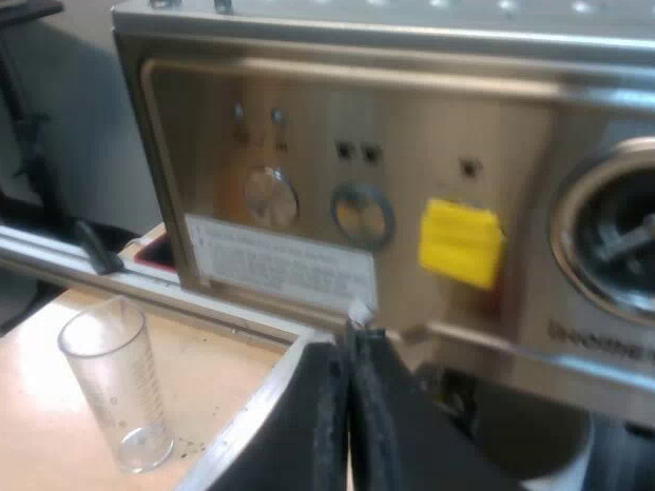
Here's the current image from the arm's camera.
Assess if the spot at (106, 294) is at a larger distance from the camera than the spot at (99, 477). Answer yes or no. yes
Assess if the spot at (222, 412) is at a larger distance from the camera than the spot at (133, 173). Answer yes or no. no
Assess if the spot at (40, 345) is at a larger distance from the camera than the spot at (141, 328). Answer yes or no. yes
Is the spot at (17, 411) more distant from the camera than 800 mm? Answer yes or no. no
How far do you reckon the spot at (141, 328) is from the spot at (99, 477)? 116 mm
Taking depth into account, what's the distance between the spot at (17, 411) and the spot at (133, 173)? 1369 mm
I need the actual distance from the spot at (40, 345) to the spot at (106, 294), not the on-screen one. 79 mm
